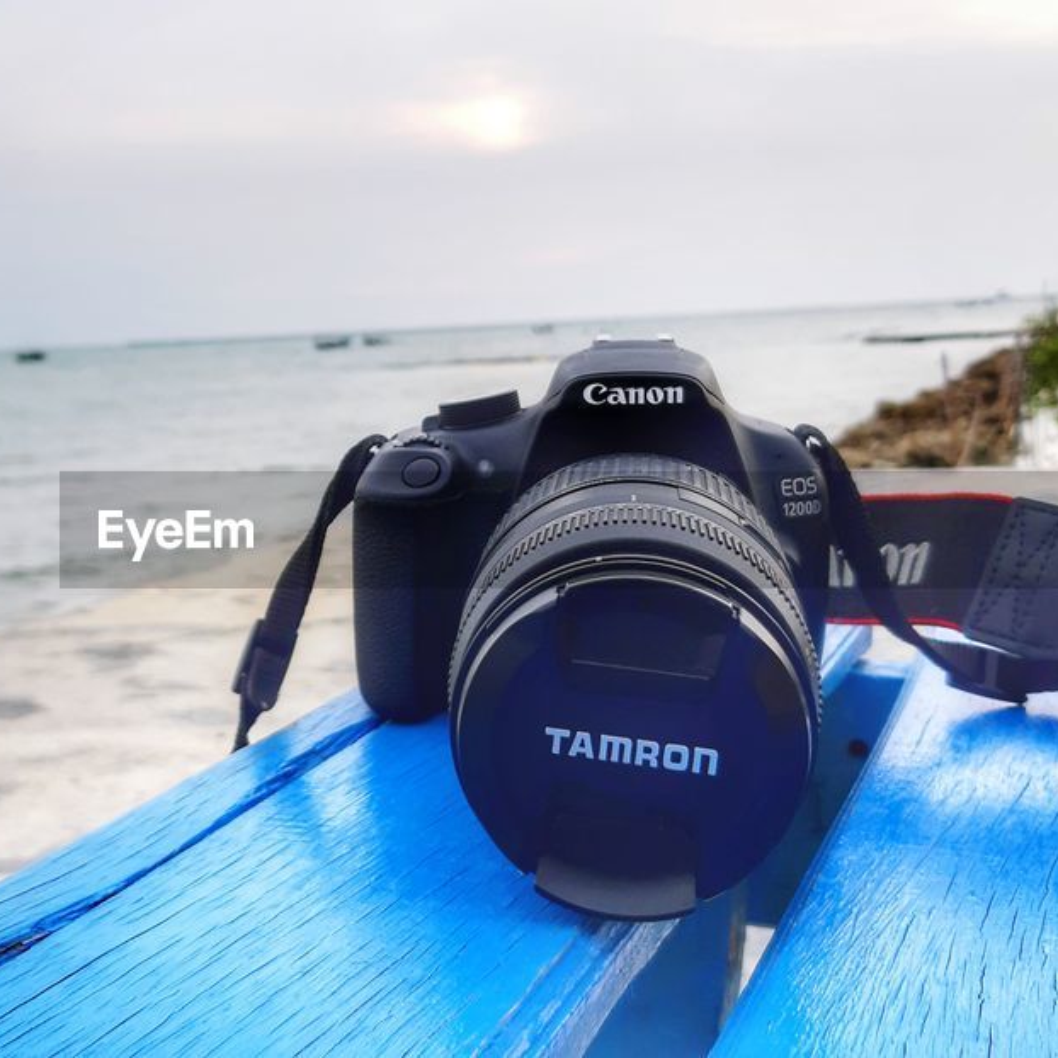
hey which is further back, the camera grip at pixel (x=398, y=616) or the camera lens at pixel (x=635, y=686)
The camera grip.
Would a ruler show the camera lens at pixel (x=635, y=686) as wider than 32 mm? Write 1 for yes and 0 for no.
1
Camera-to-black camera strap at pixel (x=977, y=584) range? Roughly is fine.
426 mm.
